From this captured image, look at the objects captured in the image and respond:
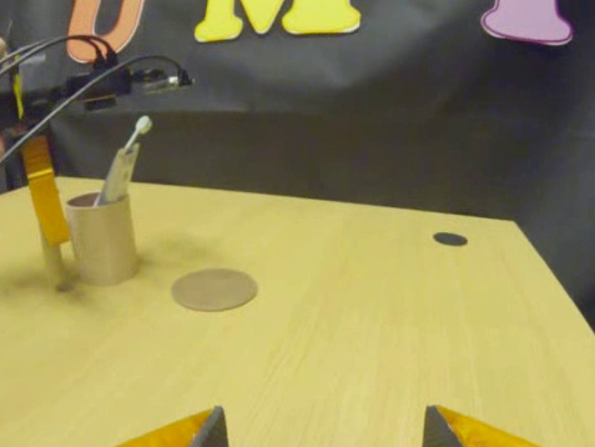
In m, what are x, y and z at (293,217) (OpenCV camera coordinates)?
(-0.006, -0.011, 0.665)

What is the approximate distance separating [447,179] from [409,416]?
1.710ft

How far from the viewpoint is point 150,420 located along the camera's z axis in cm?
23.8

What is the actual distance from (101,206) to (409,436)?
0.40 meters

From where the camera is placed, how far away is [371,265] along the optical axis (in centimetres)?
49.7

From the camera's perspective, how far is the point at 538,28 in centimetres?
49.6

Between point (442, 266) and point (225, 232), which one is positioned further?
point (225, 232)

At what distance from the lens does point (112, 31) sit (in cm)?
79.3

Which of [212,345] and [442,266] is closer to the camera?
[212,345]

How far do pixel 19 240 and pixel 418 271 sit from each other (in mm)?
632

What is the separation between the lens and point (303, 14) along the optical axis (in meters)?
0.64

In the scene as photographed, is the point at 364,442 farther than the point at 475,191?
No

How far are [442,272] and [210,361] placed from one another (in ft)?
1.00

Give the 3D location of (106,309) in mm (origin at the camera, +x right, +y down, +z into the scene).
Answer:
(-205, 100, 383)

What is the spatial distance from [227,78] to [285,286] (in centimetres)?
50.6

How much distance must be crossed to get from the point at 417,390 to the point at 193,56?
0.77 metres

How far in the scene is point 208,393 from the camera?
0.891 ft

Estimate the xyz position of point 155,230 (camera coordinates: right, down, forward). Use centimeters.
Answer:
(-22.5, 1.1, 60.5)

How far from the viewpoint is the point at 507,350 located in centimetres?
31.0

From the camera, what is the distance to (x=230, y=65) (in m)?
0.72

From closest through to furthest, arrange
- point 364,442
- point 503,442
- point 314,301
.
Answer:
point 503,442 < point 364,442 < point 314,301

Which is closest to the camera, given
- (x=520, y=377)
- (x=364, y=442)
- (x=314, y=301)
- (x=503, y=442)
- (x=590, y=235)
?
(x=503, y=442)

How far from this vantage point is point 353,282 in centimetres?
45.1
